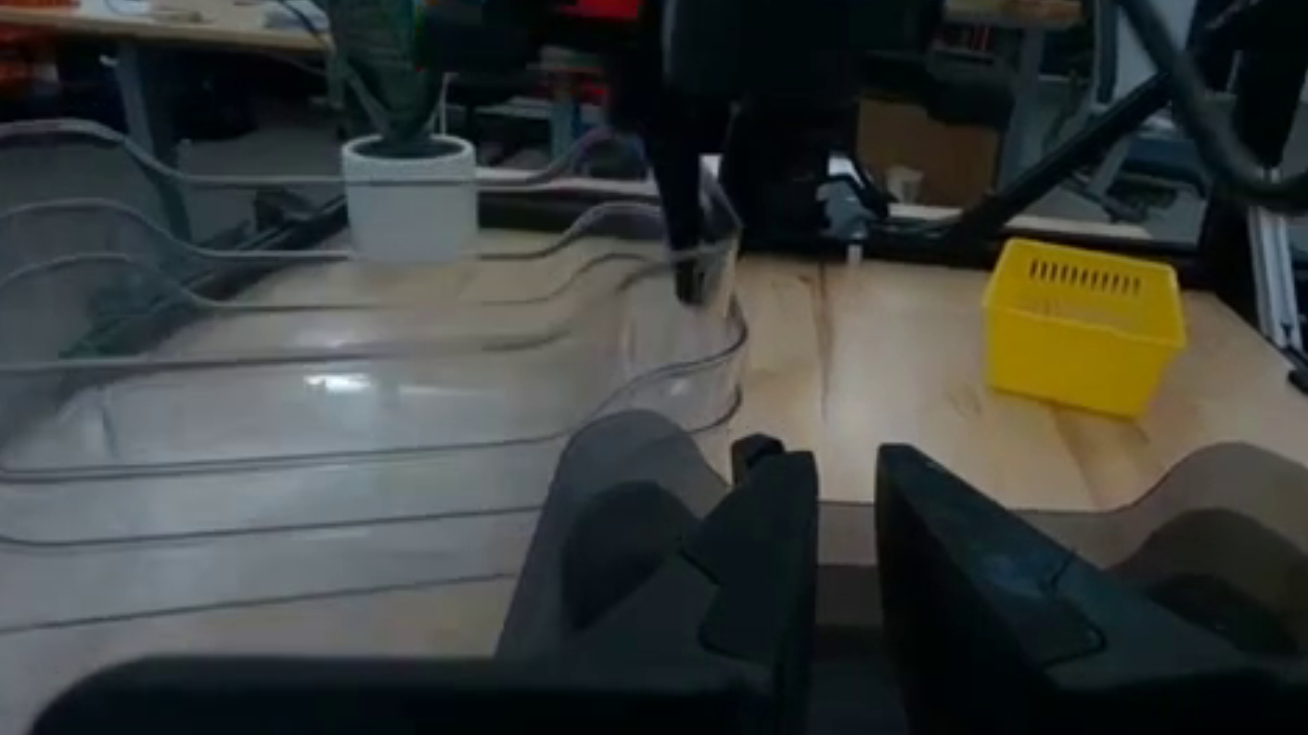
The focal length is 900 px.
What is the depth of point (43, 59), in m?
3.703
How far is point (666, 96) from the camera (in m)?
0.268
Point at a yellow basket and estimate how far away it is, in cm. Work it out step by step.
Location: (1100, 357)
Edge pixels: (984, 311), (1181, 347)
Span in pixels = √((1181 - 984)² + (347 - 311)²) = 200 px
Real span ≈ 11.2 cm
Distance = focal length × real span / span in pixels = 900 × 11.2 / 200 = 50.4 cm
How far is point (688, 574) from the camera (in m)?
0.072
